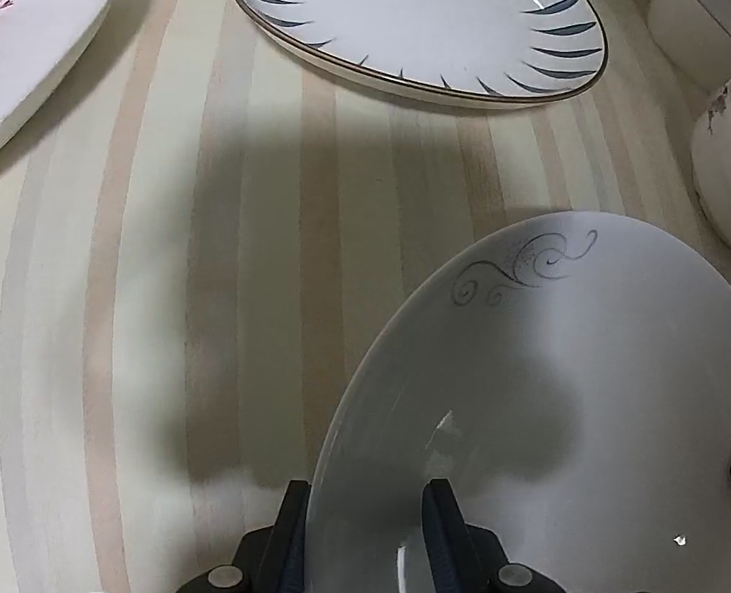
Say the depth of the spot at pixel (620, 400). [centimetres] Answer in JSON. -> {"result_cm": 16.6}
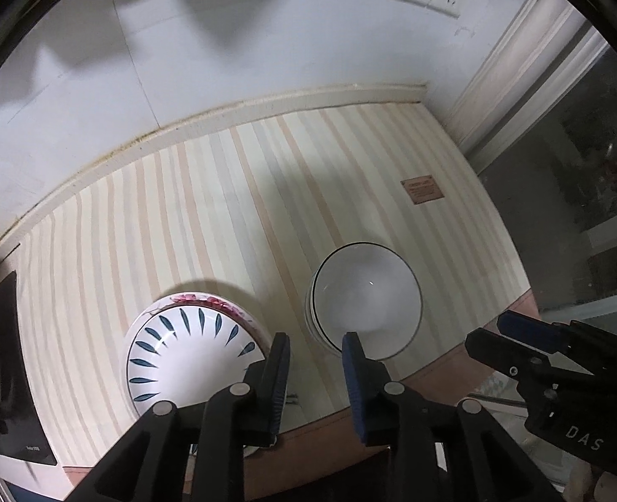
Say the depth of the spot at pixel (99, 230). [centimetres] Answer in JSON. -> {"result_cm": 31.2}
